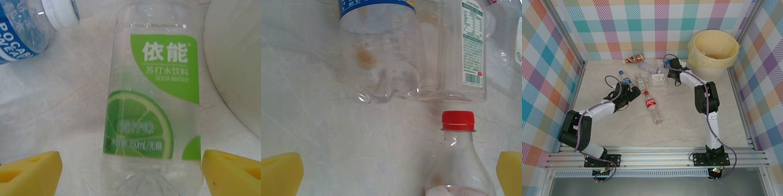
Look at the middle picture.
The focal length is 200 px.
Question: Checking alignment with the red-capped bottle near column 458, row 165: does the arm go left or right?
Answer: right

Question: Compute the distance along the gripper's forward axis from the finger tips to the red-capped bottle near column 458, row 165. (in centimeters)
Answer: approximately 6.0 centimeters

